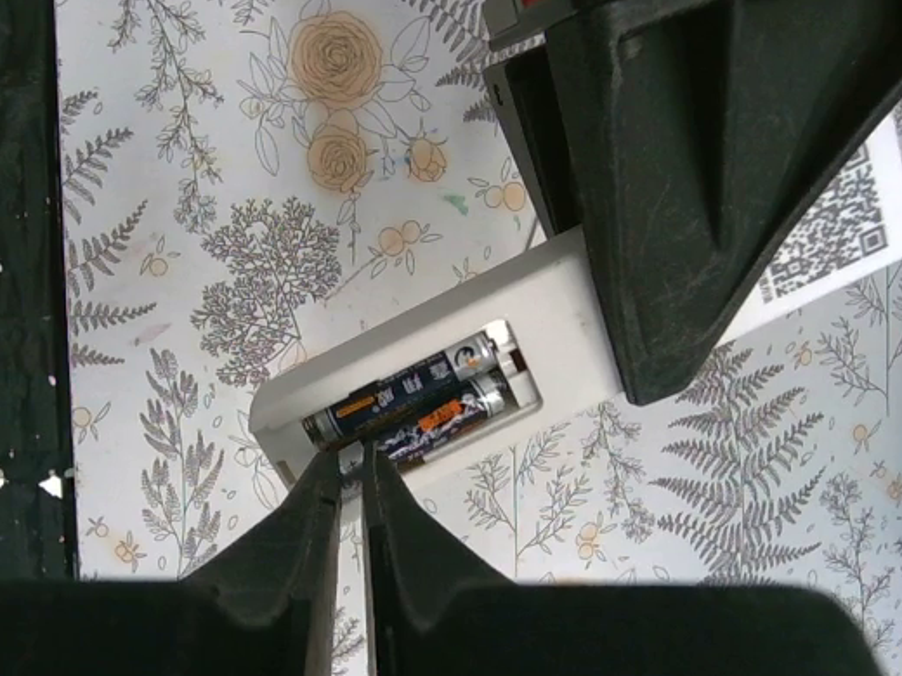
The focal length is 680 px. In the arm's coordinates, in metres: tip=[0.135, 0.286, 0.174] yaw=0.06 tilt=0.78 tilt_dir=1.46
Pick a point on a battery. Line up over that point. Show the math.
Battery: pixel (382, 403)
Where the gripper would land: (348, 460)
Gap right in the image ≈ 0.007 m
Gap up in the image ≈ 0.014 m
Image right, in the arm's axes = (cos(yaw), sin(yaw)) = (cos(0.06), sin(0.06)) = (0.998, 0.060)
Image up, in the arm's axes = (-sin(yaw), cos(yaw)) = (-0.060, 0.998)
Move = gap right × image right + gap up × image up = 0.007 × (0.998, 0.060) + 0.014 × (-0.060, 0.998) = (0.006, 0.014) m
New position = tip + move = (0.135, 0.286) + (0.006, 0.014) = (0.141, 0.300) m
Length of the move = √(0.006² + 0.014²) = 0.015 m
Already lined up (within 0.02 m)? 0.015 < 0.02, so yes
